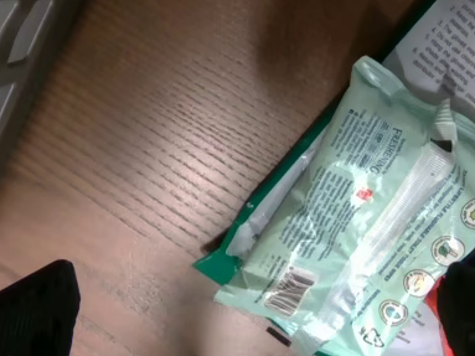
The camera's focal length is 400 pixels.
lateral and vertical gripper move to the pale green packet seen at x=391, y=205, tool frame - right 5.6 cm, then down 2.3 cm
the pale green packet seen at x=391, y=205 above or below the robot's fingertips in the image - above
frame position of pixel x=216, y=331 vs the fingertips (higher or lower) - lower
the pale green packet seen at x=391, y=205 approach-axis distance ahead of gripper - 6.5 cm
